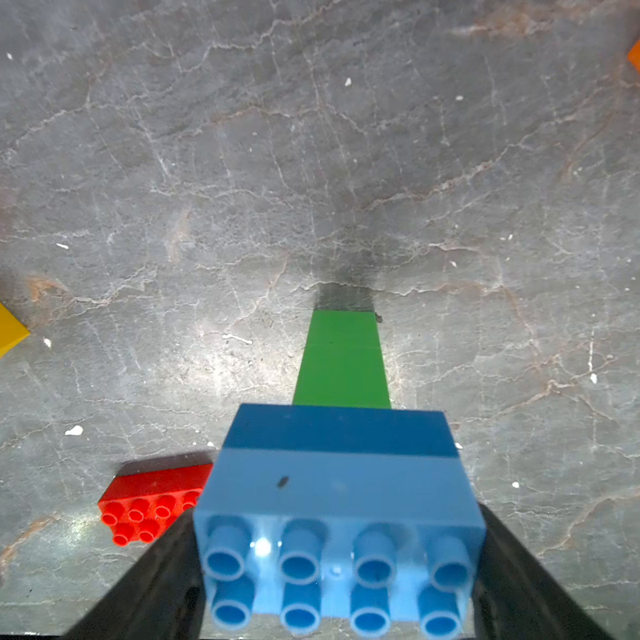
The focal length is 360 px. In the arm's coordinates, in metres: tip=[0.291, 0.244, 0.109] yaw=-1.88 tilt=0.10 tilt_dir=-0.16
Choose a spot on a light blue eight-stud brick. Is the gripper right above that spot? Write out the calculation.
Light blue eight-stud brick: at (333, 560)
Going straight down, the gripper lands at: (339, 523)
Gap right in the picture ≈ -0.001 m
Gap up in the picture ≈ 0.006 m, after correcting for the viewing angle (in raw pixels, the point is below the landing spot)
Picture right, in the arm's axes = (cos(yaw), sin(yaw)) = (cos(-1.88), sin(-1.88)) = (-0.304, -0.953)
Picture up, in the arm's axes = (-sin(yaw), cos(yaw)) = (0.953, -0.304)
Move = gap right × picture right + gap up × picture up = -0.001 × (-0.304, -0.953) + 0.006 × (0.953, -0.304) = (0.006, -0.001) m
New position = tip + move = (0.291, 0.244) + (0.006, -0.001) = (0.297, 0.243) m
Distance to move = √(0.006² + (-0.001)²) = 0.006 m
Lined up (within 0.02 m)? 0.006 < 0.02, so yes
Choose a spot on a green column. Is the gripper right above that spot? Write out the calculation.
Green column: at (343, 361)
Going straight down, the gripper lands at: (339, 523)
Gap right in the picture ≈ 0.001 m
Gap up in the picture ≈ 0.017 m
Picture right, in the arm's axes = (cos(yaw), sin(yaw)) = (cos(-1.88), sin(-1.88)) = (-0.304, -0.953)
Picture up, in the arm's axes = (-sin(yaw), cos(yaw)) = (0.953, -0.304)
Move = gap right × picture right + gap up × picture up = 0.001 × (-0.304, -0.953) + 0.017 × (0.953, -0.304) = (0.016, -0.006) m
New position = tip + move = (0.291, 0.244) + (0.016, -0.006) = (0.307, 0.238) m
Distance to move = √(0.016² + (-0.006)²) = 0.017 m
Lined up (within 0.02 m)? 0.017 < 0.02, so yes
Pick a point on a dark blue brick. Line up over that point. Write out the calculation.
Dark blue brick: at (339, 429)
Going straight down, the gripper lands at: (339, 523)
Gap right in the picture ≈ 0.000 m
Gap up in the picture ≈ 0.019 m
Picture right, in the arm's axes = (cos(yaw), sin(yaw)) = (cos(-1.88), sin(-1.88)) = (-0.304, -0.953)
Picture up, in the arm's axes = (-sin(yaw), cos(yaw)) = (0.953, -0.304)
Move = gap right × picture right + gap up × picture up = 0.000 × (-0.304, -0.953) + 0.019 × (0.953, -0.304) = (0.018, -0.006) m
New position = tip + move = (0.291, 0.244) + (0.018, -0.006) = (0.309, 0.238) m
Distance to move = √(0.018² + (-0.006)²) = 0.019 m
Lined up already (within 0.02 m)? 0.019 < 0.02, so yes
